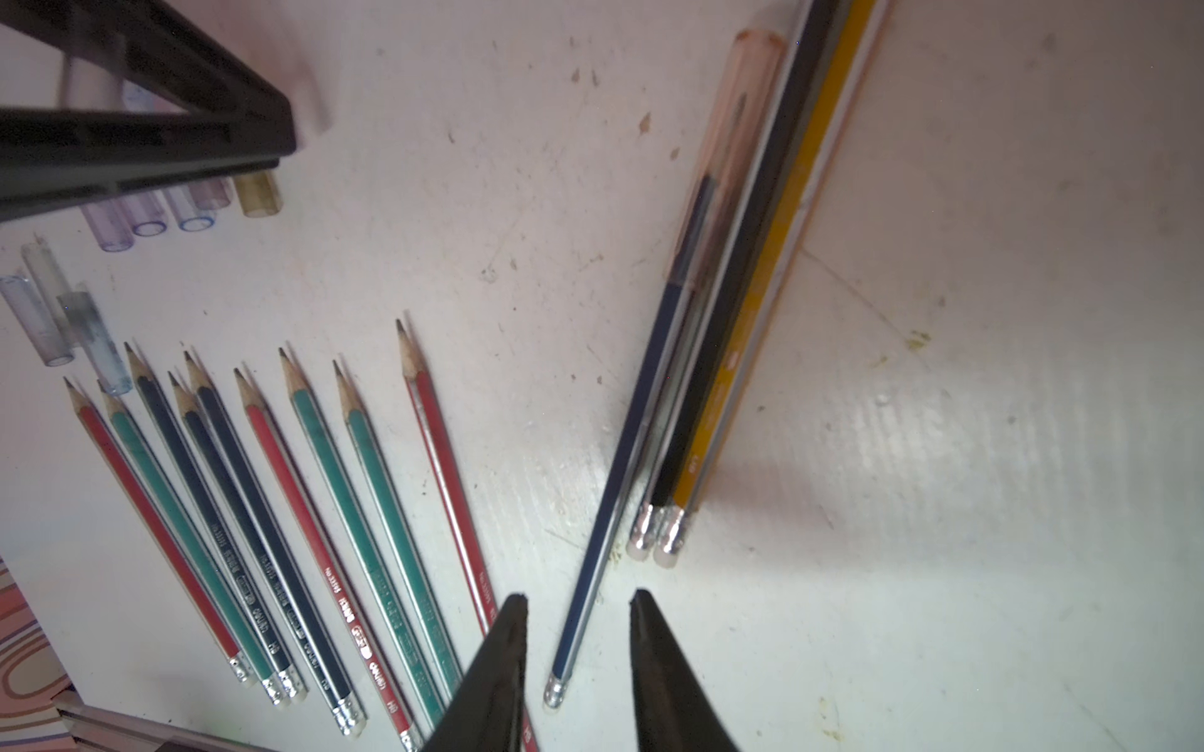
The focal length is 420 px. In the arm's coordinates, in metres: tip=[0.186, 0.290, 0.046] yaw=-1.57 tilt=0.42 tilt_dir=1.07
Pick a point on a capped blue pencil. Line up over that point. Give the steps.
Capped blue pencil: pixel (625, 457)
Spot straight below the gripper: (627, 528)
Error right in the image ≈ -0.001 m
Error up in the image ≈ 0.022 m
Image right, in the arm's axes = (cos(yaw), sin(yaw)) = (cos(-1.57), sin(-1.57)) = (0.001, -1.000)
Image up, in the arm's axes = (-sin(yaw), cos(yaw)) = (1.000, 0.001)
Move = error right × image right + error up × image up = -0.001 × (0.001, -1.000) + 0.022 × (1.000, 0.001) = (0.022, 0.001) m
Target = tip + move = (0.186, 0.290) + (0.022, 0.001) = (0.208, 0.291) m
Distance to move = √(0.022² + 0.001²) = 0.022 m
Lined up already (within 0.02 m)? 0.022 ≥ 0.02, so no
